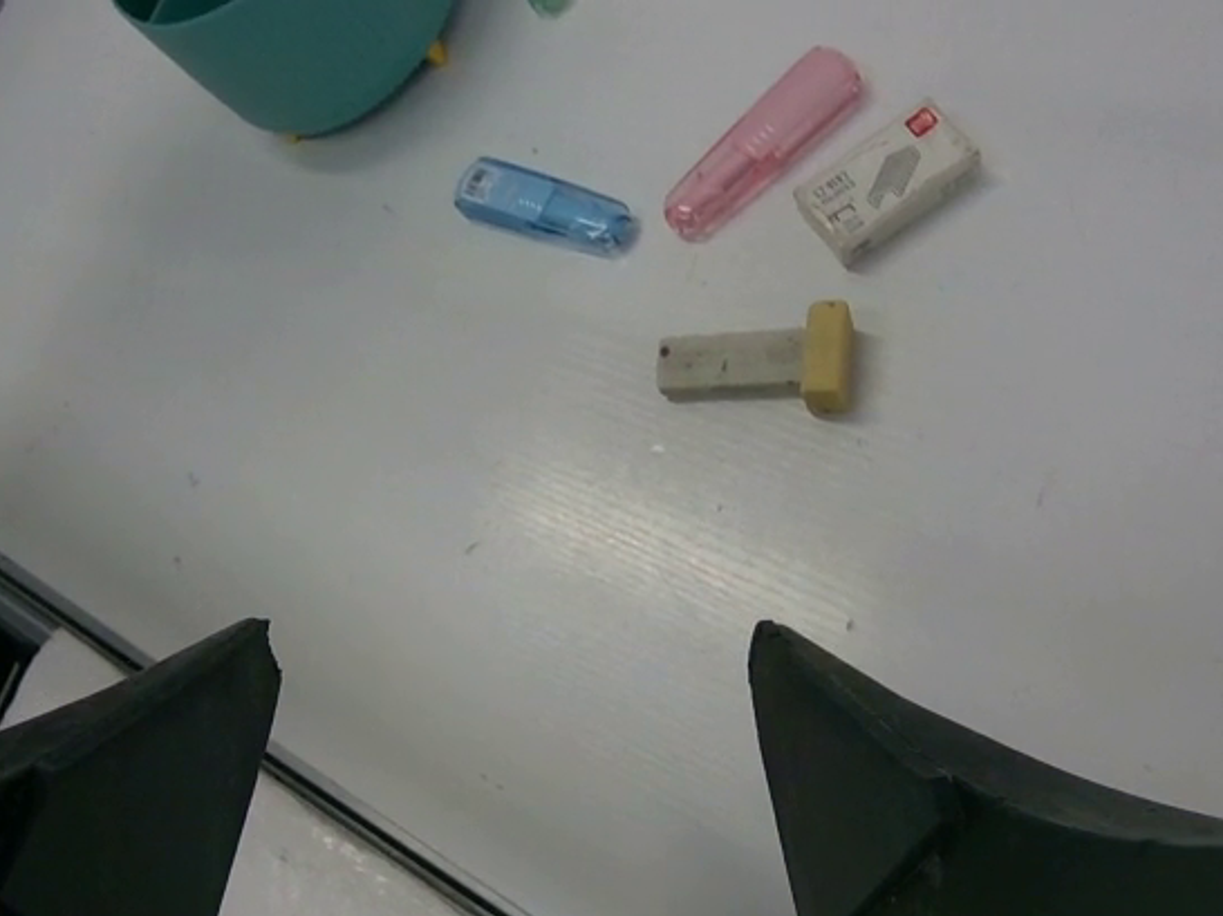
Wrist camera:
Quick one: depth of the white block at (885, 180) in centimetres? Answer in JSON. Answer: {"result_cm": 29.8}
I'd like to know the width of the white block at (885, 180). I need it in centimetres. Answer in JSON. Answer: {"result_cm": 3.2}
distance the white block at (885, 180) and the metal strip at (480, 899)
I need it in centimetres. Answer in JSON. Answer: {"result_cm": 28.8}
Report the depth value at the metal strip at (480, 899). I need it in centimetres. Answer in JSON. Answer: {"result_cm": 31.4}
